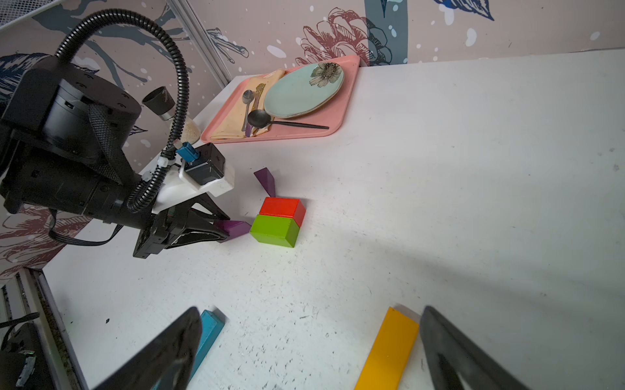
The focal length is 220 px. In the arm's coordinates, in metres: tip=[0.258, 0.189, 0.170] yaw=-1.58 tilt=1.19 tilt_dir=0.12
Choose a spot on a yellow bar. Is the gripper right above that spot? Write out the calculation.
Yellow bar: at (388, 348)
Where the gripper would land: (361, 359)
Error right in the image ≈ 0.027 m
Error up in the image ≈ 0.006 m
Image right, in the arm's axes = (cos(yaw), sin(yaw)) = (cos(-1.58), sin(-1.58)) = (-0.009, -1.000)
Image up, in the arm's axes = (-sin(yaw), cos(yaw)) = (1.000, -0.009)
Move = error right × image right + error up × image up = 0.027 × (-0.009, -1.000) + 0.006 × (1.000, -0.009) = (0.006, -0.027) m
Goal = tip + move = (0.258, 0.189) + (0.006, -0.027) = (0.264, 0.162) m
Distance to move = √(0.006² + (-0.027)²) = 0.028 m
Lined up (within 0.02 m)? 0.028 ≥ 0.02, so no
